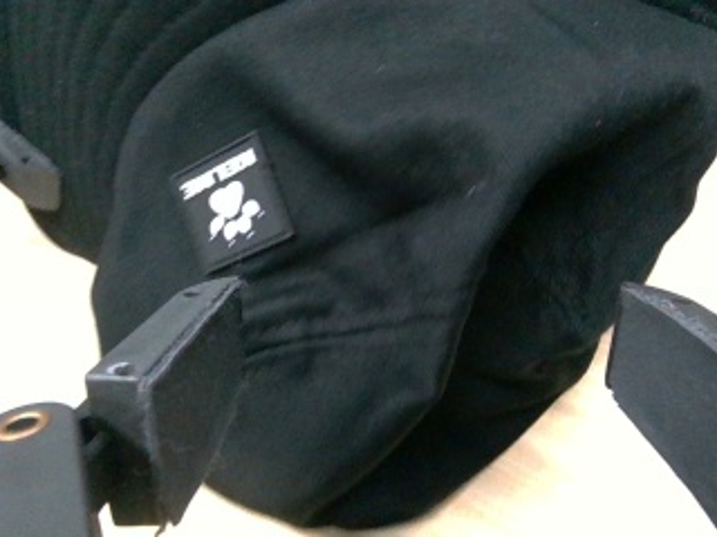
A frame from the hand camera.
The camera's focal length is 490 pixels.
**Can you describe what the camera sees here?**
A soft black fabric item, which looks like a cap or a piece of clothing, lies on a pale surface. It has a dark square patch with white lettering and a paw-like design. Dark gripper fingers come in from the left and right sides, and ribbed dark fabric is visible at the upper left.

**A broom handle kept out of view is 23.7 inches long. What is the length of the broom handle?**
23.7 inches

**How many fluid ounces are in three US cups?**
Three US cups hold 24 US fluid ounces.

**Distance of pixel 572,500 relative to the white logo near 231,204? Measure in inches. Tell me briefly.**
Roughly 5.4 inches in a straight line.

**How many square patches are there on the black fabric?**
There is one square patch on the fabric.

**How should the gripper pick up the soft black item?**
Pinch a raised fold of the fabric gently and lift it slowly so it doesn't slip or snag.

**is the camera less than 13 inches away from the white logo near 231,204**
Yes.

